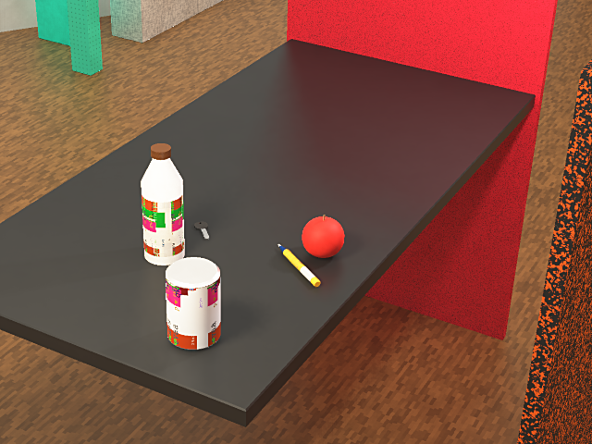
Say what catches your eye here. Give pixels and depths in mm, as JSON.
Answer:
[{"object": "bottle", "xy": [163, 209], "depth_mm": 1665}]

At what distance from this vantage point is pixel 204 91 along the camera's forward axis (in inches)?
150.77

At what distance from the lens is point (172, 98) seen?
148.37 inches

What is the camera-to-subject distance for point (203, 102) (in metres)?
2.239

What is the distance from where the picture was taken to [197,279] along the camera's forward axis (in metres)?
1.485

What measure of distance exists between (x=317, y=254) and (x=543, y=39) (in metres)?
0.826

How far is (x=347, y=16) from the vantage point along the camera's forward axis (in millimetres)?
2457

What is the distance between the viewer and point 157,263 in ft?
5.625

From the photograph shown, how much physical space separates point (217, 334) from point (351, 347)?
1089mm

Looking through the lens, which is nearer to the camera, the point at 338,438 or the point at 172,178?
the point at 172,178

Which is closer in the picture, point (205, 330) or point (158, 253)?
point (205, 330)

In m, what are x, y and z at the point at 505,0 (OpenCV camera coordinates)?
(0.426, -0.450, 2.262)

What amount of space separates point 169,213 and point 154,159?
8.5 cm

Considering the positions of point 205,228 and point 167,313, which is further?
point 205,228

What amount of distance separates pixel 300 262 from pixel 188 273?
0.264 metres

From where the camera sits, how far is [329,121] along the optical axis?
85.76 inches

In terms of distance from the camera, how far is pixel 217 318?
60.18 inches

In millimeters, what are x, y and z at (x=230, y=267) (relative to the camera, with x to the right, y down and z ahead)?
(-101, 71, 1715)
